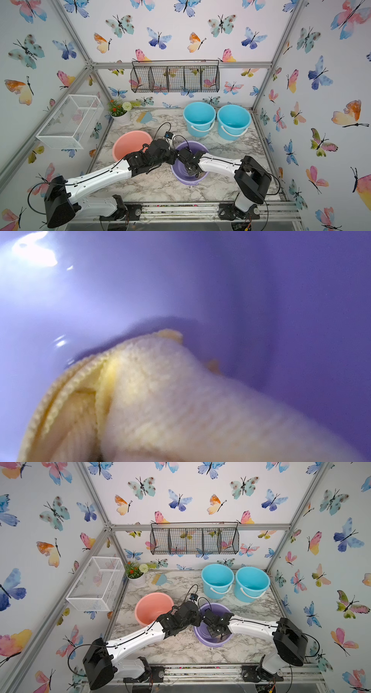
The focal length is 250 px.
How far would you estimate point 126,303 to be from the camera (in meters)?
0.097

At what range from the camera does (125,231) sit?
3.69 inches

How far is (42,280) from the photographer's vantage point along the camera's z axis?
87 mm

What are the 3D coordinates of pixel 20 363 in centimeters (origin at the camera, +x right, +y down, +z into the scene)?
(-6.7, 0.7, 9.1)

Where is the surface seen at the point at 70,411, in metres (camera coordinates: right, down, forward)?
(-0.039, 0.021, 0.081)

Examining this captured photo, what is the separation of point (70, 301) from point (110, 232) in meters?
0.030

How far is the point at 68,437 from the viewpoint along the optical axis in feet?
0.261

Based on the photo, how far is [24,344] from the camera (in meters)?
0.090

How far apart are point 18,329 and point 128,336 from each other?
45 mm

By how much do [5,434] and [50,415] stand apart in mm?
42

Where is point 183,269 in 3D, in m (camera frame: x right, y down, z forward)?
(-0.001, -0.029, 0.102)

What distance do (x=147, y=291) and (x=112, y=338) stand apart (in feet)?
0.073

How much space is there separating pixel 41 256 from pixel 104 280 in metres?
0.026

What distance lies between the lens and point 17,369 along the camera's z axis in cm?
9.2

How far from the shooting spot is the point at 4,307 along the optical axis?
0.085 meters

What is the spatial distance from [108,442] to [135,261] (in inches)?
2.45

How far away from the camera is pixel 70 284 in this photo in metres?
0.090

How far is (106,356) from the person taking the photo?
0.271 feet
